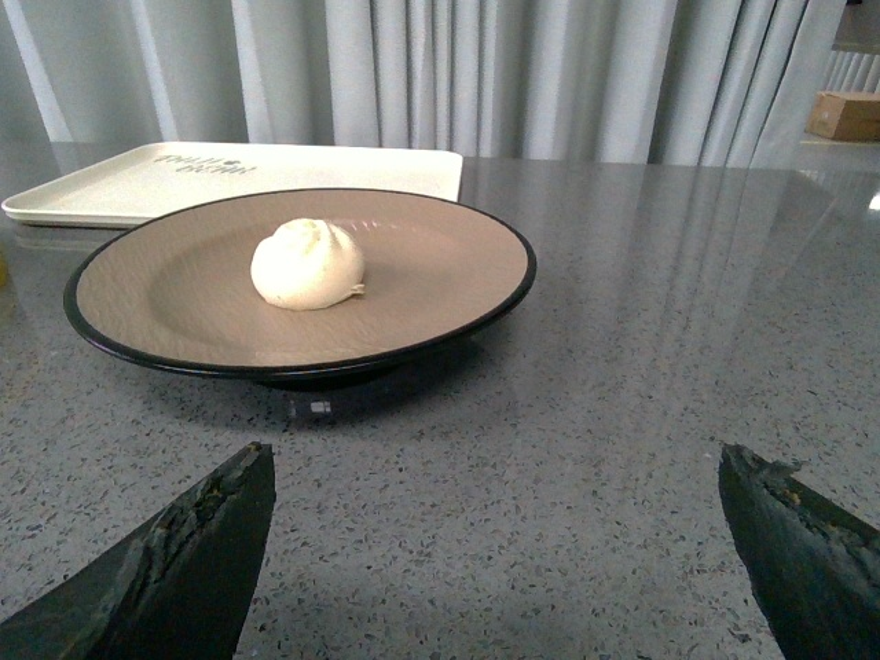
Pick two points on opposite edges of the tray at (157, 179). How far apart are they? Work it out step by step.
Real span ≈ 43.7 cm
Opposite edges: (14, 196), (461, 158)
Span in the image = √((461 − 14)² + (196 − 158)²) = 449 px
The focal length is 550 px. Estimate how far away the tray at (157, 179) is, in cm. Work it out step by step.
Depth = focal length × real span / span in the image = 550 × 43.7 / 449 = 53.5 cm
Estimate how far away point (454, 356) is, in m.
0.289
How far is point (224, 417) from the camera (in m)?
0.242
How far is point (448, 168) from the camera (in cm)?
62.7
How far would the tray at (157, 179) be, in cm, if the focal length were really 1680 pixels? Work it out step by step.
Depth = focal length × real span / span in the image = 1680 × 43.7 / 449 = 163.5 cm
